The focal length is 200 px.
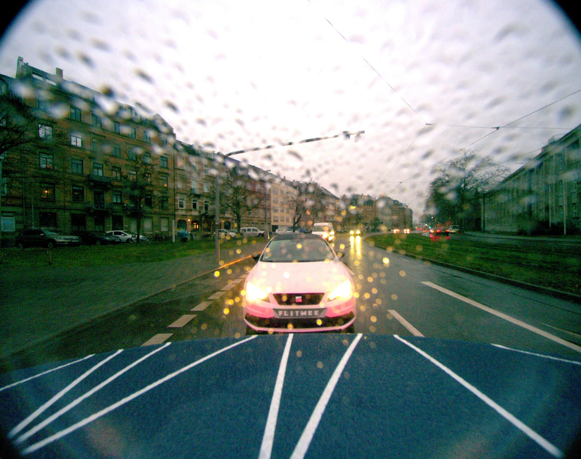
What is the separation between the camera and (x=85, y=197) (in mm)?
26797

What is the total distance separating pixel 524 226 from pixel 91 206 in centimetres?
5512

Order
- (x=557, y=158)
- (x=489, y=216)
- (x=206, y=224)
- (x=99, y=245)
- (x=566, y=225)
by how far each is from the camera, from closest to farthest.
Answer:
(x=99, y=245) → (x=566, y=225) → (x=557, y=158) → (x=206, y=224) → (x=489, y=216)

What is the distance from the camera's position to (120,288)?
5893 mm

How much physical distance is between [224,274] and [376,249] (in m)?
11.8

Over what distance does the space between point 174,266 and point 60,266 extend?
467cm

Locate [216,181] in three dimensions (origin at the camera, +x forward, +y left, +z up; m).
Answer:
(10.03, 3.69, 2.45)

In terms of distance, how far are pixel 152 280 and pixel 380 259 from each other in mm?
9980

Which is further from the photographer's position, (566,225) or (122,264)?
(566,225)

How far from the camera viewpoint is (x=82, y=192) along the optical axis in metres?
30.1

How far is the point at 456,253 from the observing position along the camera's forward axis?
1172 cm

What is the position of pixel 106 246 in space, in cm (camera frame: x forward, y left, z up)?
(1801, 1633, -127)

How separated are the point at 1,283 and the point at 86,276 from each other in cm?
197

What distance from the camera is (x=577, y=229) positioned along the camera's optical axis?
68.8 ft

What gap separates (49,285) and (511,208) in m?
67.8

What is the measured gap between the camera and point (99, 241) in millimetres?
18259

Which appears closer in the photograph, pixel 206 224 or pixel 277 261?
pixel 277 261

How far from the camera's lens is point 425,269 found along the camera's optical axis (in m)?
7.67

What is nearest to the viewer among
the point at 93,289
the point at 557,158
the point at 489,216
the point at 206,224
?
the point at 93,289

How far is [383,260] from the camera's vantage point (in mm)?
10273

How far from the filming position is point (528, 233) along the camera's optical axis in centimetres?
2336

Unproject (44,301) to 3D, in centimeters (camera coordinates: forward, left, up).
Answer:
(477, 578, -163)

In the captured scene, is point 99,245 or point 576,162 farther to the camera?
point 576,162
